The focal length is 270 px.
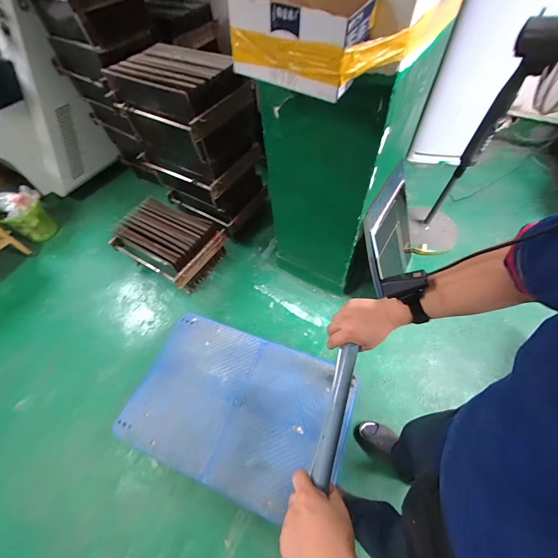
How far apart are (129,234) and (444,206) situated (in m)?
2.00

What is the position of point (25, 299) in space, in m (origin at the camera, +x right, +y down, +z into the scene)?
(-1.489, 0.121, 1.584)

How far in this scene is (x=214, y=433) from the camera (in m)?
1.04

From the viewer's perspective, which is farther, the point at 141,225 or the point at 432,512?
the point at 141,225

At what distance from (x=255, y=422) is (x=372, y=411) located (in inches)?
20.71

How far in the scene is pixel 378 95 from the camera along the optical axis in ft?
2.25

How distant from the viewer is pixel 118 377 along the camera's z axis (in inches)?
55.08

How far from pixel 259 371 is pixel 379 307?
75.4 centimetres

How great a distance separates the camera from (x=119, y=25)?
134.8 centimetres

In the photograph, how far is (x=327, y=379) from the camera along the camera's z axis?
110.6 centimetres

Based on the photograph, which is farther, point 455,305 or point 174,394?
point 174,394

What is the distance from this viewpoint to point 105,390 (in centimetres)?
137.4

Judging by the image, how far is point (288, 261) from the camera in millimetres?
1539

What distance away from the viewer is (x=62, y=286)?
163.3 centimetres

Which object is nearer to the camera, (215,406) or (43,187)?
(215,406)

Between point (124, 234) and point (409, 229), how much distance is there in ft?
5.52

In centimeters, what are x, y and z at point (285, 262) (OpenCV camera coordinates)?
(3.9, -9.3, 155.4)

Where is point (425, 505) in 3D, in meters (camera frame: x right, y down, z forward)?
(0.199, 0.307, 0.364)

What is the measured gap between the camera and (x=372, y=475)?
1058 mm

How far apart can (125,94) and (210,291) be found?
1136 mm

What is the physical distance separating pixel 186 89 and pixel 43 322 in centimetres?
148.5

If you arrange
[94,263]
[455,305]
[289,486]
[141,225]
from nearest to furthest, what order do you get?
1. [455,305]
2. [289,486]
3. [141,225]
4. [94,263]

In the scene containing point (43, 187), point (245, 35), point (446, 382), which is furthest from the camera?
point (43, 187)
